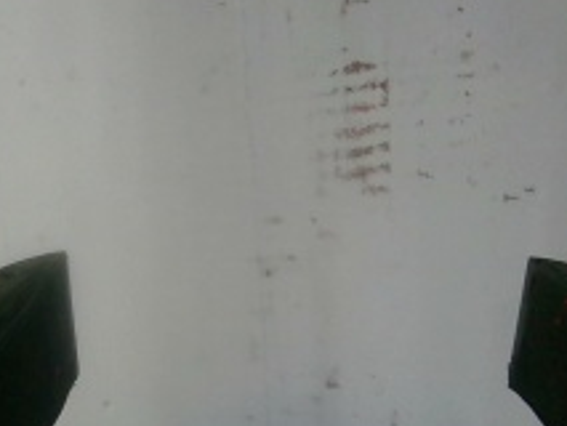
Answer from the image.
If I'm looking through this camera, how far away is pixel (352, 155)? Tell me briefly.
Depth: 315 millimeters.
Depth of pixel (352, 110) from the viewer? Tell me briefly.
Estimated at 314 millimeters.
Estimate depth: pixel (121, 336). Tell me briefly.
It's 339 millimeters away.
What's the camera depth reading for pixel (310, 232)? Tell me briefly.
That's 321 millimeters.
